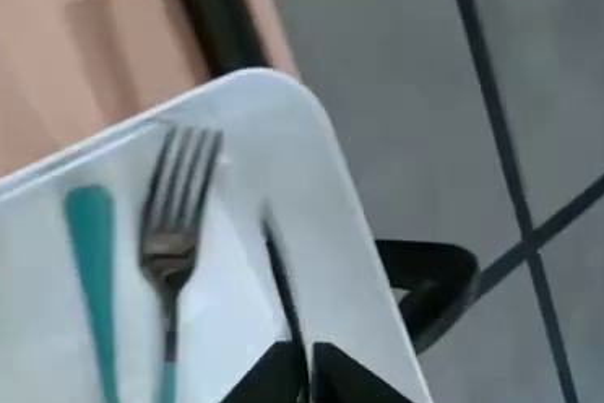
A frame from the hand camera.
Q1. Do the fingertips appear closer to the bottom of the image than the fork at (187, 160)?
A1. Yep.

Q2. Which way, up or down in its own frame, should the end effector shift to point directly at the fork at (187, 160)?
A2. Move the gripper up.

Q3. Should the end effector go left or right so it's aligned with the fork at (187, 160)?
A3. Pretty sure it's left.

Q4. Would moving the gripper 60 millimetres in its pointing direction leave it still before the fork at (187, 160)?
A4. yep

